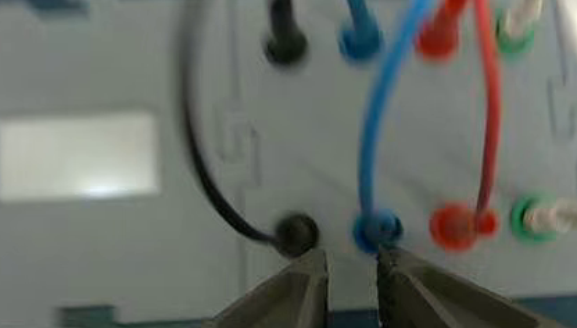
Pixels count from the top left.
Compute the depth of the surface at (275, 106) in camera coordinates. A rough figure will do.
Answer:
approx. 18 cm
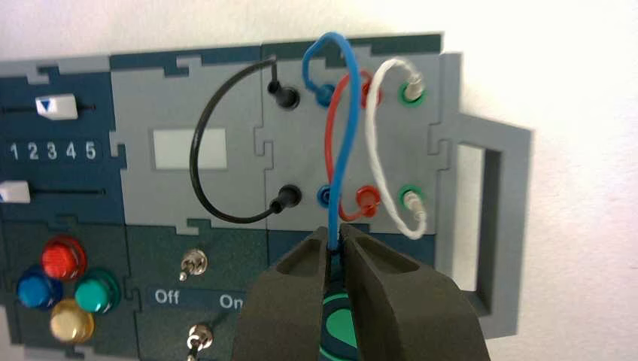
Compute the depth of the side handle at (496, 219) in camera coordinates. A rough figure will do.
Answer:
approx. 18 cm
